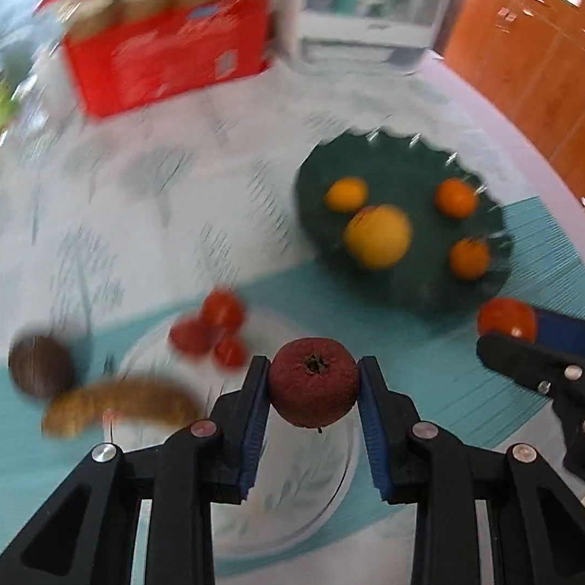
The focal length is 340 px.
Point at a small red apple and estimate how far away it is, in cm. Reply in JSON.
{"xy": [315, 374], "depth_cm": 10.4}
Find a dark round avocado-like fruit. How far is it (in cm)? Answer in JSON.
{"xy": [39, 361], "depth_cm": 18.4}
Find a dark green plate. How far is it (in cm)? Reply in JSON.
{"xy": [402, 170], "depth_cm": 36.9}
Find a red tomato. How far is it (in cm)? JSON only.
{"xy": [502, 315], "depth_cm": 12.9}
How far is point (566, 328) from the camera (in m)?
0.121
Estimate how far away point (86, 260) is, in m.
0.280
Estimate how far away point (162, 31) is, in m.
0.300
